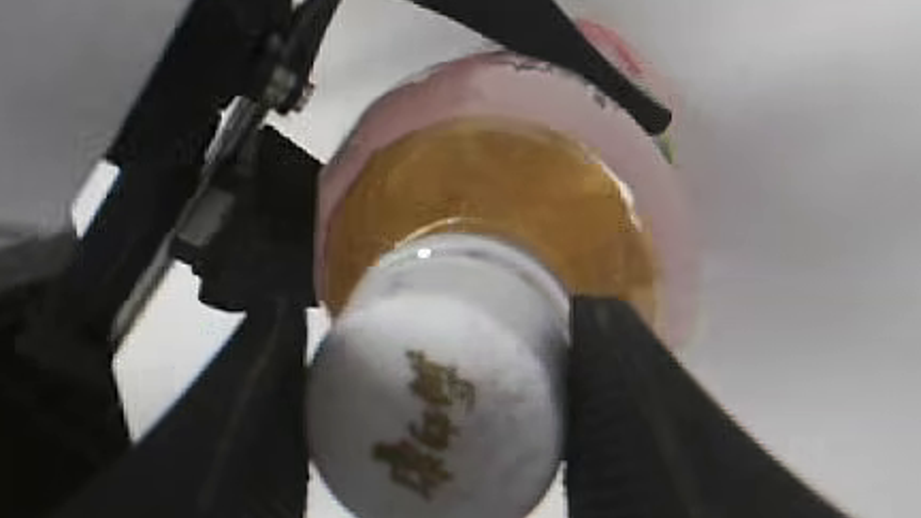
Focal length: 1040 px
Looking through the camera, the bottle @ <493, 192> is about 0.159 m away.
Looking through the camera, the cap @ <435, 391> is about 0.114 m away.
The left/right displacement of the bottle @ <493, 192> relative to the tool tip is 0.009 m right.
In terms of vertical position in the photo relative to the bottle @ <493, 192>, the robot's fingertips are further down.
